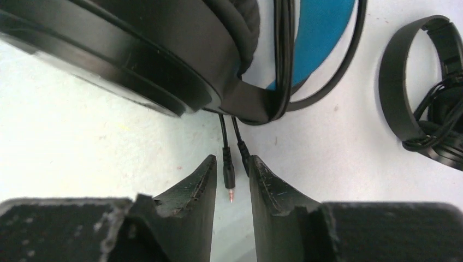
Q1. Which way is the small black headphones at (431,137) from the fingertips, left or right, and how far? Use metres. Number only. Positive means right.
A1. 0.21

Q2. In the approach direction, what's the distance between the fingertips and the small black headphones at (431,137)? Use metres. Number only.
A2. 0.07

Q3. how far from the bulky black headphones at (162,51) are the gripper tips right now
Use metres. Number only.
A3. 0.09

